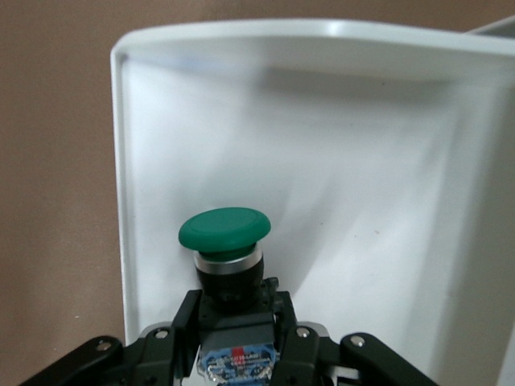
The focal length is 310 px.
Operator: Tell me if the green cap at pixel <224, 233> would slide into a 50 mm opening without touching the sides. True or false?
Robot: true
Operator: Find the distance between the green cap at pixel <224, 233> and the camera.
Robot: 125 mm
